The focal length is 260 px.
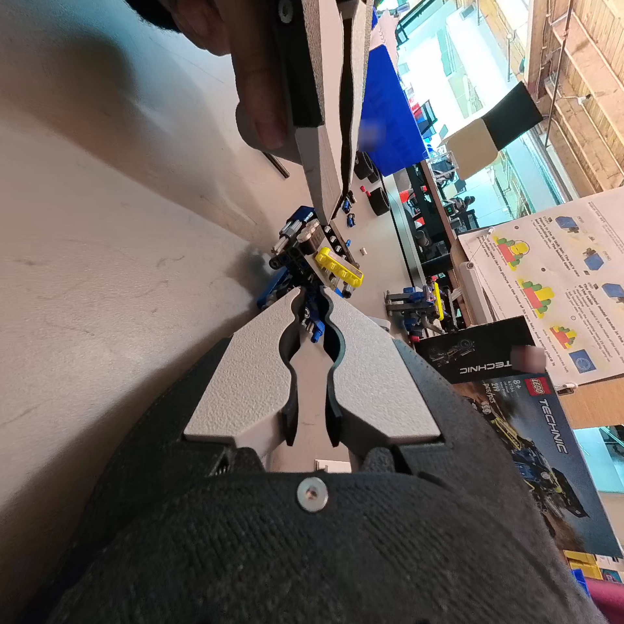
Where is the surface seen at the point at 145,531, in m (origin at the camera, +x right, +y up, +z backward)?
(-0.028, -0.038, -0.045)

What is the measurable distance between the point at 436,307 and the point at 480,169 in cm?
186.3

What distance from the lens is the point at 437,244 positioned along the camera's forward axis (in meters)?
2.452

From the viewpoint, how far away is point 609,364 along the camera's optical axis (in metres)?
0.383

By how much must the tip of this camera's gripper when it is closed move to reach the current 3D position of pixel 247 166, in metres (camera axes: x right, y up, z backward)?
(-0.048, 0.094, -0.042)

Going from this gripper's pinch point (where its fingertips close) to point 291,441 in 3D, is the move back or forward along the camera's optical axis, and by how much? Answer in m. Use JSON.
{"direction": "back", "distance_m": 0.036}

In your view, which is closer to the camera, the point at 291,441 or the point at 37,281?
the point at 37,281

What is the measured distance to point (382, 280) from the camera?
38.2 cm

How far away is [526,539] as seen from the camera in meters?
0.047

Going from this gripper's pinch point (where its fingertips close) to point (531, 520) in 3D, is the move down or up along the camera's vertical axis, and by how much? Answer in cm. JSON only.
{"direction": "down", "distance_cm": 5.4}

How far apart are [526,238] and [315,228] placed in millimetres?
486

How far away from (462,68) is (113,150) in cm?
707.8

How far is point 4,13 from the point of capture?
0.097 metres

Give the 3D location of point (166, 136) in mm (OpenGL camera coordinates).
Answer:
(-79, 95, -142)

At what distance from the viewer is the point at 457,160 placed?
5.833 ft

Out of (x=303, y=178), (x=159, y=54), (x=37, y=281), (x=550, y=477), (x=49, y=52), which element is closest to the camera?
(x=37, y=281)

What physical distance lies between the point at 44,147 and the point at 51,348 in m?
0.074

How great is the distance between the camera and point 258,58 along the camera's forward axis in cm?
11.0

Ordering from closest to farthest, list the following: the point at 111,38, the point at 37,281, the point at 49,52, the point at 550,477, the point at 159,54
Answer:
the point at 37,281
the point at 49,52
the point at 111,38
the point at 159,54
the point at 550,477

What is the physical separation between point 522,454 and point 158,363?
0.403 metres

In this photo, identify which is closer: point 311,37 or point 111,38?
point 311,37

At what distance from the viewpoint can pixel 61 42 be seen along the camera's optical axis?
0.111 metres

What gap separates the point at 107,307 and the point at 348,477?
10.0 cm

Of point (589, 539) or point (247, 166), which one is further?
point (589, 539)

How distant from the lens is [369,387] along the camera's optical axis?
0.250 ft

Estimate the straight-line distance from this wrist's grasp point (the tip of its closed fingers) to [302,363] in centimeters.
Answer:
5.5

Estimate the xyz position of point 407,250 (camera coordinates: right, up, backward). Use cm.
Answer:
(21.7, 13.9, -59.6)
